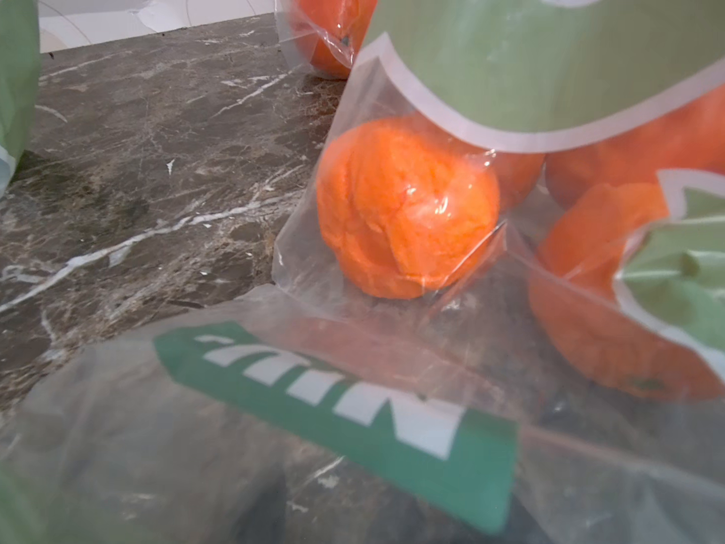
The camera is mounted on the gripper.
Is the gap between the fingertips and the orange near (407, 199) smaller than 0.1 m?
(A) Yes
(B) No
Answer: A
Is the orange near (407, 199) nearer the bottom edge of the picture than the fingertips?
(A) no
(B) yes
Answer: A
